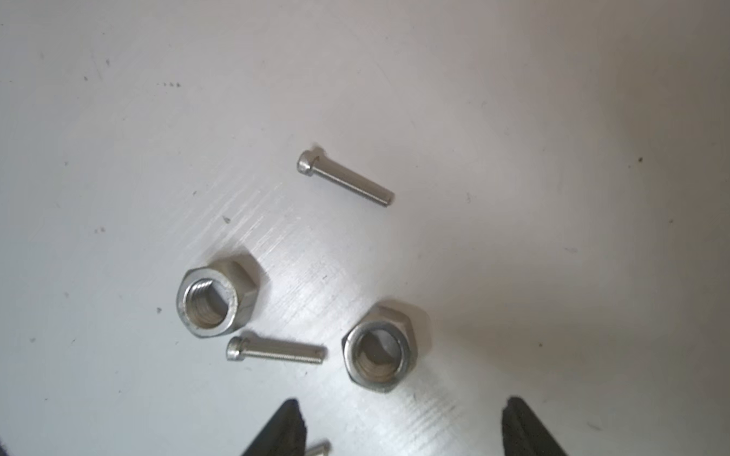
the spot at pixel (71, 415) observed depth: 0.165m
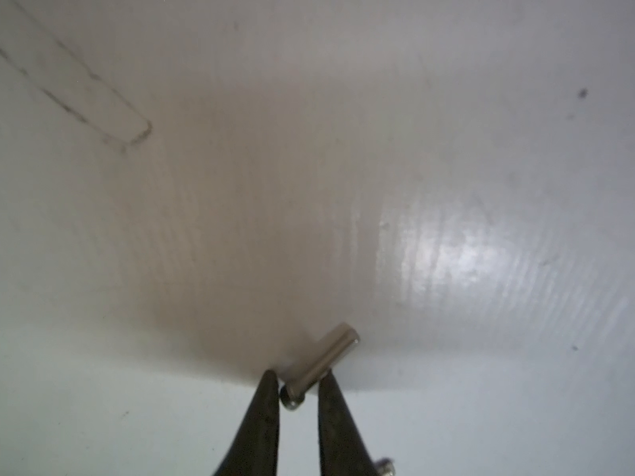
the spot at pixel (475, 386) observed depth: 0.093m
